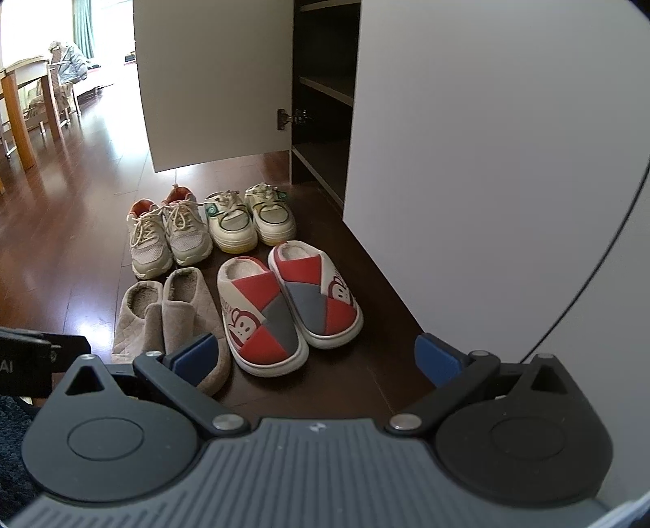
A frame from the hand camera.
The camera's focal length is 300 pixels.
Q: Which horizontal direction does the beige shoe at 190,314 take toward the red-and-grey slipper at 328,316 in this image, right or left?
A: right
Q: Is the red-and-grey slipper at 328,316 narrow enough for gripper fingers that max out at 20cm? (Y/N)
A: Y
